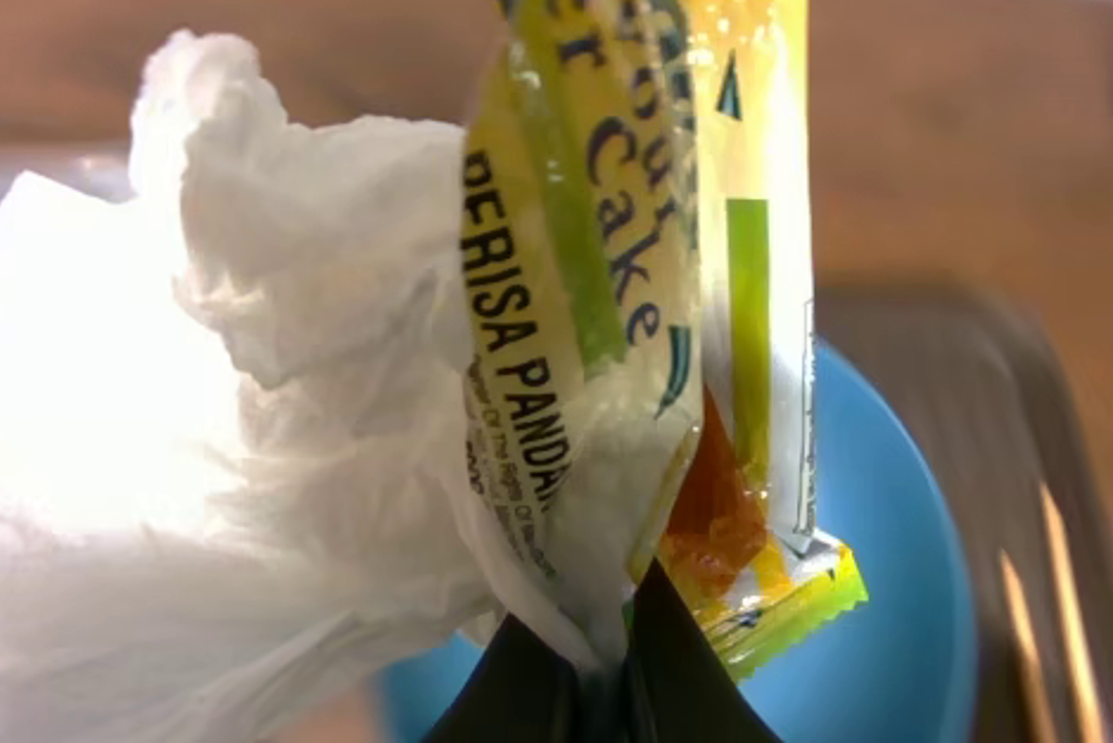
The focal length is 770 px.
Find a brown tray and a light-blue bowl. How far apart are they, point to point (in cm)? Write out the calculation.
Brown tray: pixel (955, 362), depth ≈ 35.5 cm
Light-blue bowl: pixel (872, 684), depth ≈ 27.4 cm
Difference in the image plane ≈ 13.0 cm
Depth difference = 35.5 - 27.4 = 8.1 cm
Straight-line distance = sqrt(difference in the image plane^2 + depth difference^2) = sqrt(13.0^2 + 8.1^2) = 15.3 cm
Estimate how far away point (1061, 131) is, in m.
0.422
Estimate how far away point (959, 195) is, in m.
0.391
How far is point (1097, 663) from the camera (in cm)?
32.0
